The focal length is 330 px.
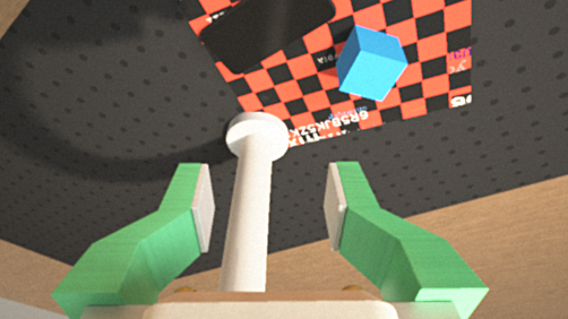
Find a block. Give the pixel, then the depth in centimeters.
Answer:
(370, 63), 33.6 centimeters

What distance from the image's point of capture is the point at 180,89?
435 millimetres

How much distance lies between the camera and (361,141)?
19.77 inches

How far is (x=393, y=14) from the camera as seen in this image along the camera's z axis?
348 mm

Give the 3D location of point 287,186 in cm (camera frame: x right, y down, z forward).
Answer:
(0.6, 4.7, 59.6)

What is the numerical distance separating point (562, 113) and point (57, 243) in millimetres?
1049

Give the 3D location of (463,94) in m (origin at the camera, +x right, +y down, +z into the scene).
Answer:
(0.225, -0.082, 0.426)

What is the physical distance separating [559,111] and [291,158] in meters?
0.363

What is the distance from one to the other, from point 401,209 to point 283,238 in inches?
10.25

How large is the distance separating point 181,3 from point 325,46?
16.4cm

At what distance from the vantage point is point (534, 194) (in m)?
1.699

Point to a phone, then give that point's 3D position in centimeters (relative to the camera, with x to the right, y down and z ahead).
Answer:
(269,18), at (-1.5, -14.9, 34.6)

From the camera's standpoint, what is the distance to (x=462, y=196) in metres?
0.601

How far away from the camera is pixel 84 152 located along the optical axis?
54.2 centimetres

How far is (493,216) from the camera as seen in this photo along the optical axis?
187.3cm

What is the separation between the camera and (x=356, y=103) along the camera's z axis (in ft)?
1.451
